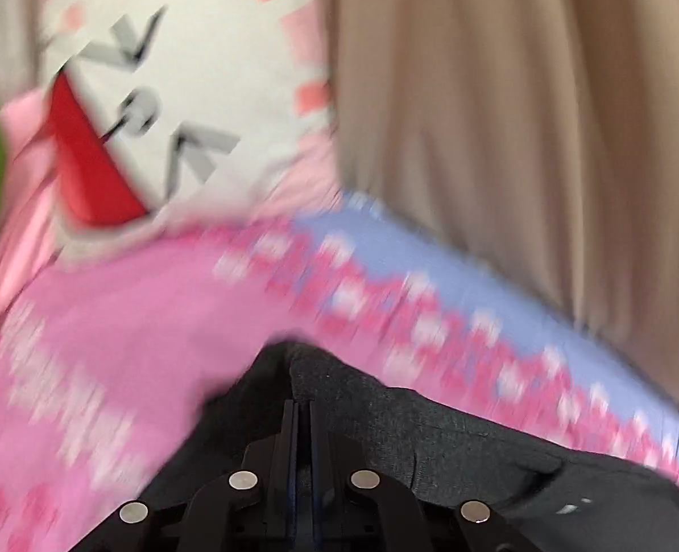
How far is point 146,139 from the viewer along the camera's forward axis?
288mm

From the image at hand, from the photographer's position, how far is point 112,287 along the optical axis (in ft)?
1.01

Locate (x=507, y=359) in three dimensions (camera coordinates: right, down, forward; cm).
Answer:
(19.1, 8.8, 35.7)

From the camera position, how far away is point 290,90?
351 mm

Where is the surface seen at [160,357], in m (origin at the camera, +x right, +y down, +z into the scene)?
(-0.152, 0.067, 0.266)

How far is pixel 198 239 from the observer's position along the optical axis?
0.39 meters

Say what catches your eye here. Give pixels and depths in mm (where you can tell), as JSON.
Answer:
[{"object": "dark grey pants", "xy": [447, 437]}, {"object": "pink patterned bedsheet", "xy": [123, 351], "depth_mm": 259}]

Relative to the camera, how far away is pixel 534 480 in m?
0.21

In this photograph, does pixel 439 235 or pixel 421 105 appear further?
pixel 439 235

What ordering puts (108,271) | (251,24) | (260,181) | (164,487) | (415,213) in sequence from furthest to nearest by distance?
(415,213), (260,181), (108,271), (251,24), (164,487)

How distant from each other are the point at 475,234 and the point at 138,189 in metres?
0.40

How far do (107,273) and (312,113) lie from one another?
0.30 m

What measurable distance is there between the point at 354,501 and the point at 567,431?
0.36m

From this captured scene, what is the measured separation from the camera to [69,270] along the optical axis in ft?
1.02

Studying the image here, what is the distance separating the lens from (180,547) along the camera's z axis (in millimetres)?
46

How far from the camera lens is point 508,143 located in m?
0.33

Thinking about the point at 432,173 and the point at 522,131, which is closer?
the point at 522,131

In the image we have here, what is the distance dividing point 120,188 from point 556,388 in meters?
0.52
